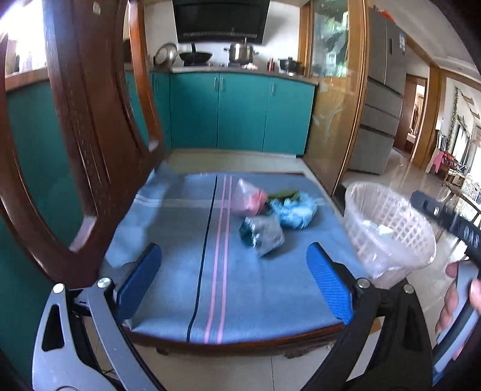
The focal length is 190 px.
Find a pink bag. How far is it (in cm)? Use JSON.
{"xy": [249, 198], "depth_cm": 30.1}
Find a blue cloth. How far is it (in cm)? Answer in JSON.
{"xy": [296, 215], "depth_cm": 30.7}
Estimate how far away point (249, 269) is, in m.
0.253
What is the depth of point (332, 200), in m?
1.157
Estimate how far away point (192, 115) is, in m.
1.454
